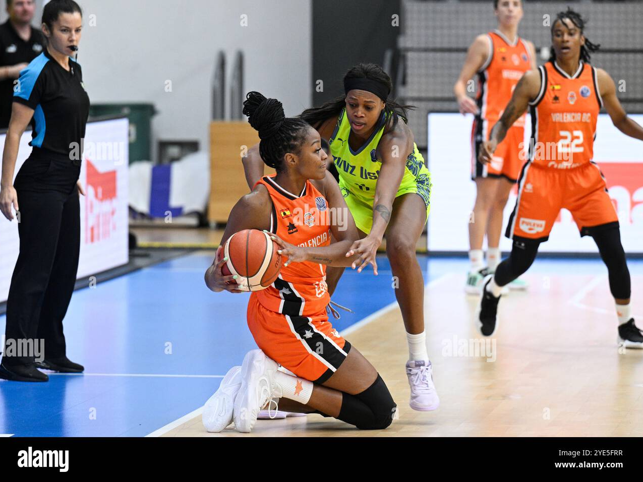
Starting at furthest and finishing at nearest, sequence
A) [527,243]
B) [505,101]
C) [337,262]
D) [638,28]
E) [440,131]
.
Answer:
[638,28]
[440,131]
[505,101]
[527,243]
[337,262]

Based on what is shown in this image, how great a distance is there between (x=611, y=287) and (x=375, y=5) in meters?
14.7

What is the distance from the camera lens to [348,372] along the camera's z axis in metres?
8.88

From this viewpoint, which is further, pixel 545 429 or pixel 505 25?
pixel 505 25

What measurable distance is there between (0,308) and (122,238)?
15.6 feet

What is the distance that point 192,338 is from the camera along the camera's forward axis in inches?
538

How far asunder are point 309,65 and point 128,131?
31.7ft

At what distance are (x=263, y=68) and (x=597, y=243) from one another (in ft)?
57.8

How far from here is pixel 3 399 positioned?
33.8ft

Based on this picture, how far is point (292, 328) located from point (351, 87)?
4.56 feet

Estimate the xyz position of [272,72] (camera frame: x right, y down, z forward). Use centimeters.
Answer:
(-70, -242, 2978)

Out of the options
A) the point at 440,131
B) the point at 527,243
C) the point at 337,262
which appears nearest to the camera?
the point at 337,262

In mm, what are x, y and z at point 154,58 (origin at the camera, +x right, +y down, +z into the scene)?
(-2434, -2666, 30217)

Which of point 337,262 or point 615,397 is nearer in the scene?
point 337,262

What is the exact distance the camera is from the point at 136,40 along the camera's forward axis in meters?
30.3

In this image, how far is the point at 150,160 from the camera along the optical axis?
29.7 metres

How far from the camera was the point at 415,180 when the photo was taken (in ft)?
33.8

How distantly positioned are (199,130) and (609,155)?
34.6ft

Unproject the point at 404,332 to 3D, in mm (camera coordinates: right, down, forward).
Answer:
(551, 606, 13805)

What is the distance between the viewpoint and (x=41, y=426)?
9257 mm

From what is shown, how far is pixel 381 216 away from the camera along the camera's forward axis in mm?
9156

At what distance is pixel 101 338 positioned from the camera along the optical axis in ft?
44.7

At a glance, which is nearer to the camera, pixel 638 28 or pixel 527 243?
pixel 527 243
